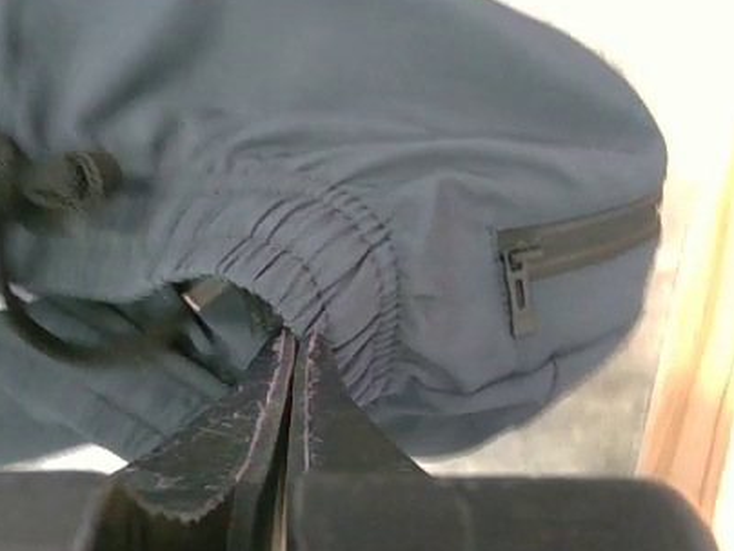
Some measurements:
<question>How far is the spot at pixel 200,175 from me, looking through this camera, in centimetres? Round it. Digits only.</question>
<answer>21</answer>
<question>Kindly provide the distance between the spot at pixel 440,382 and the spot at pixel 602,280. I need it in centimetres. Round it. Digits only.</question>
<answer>6</answer>
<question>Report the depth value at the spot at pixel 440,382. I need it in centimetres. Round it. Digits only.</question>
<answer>21</answer>
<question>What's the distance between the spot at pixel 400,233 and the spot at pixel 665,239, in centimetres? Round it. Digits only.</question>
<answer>14</answer>
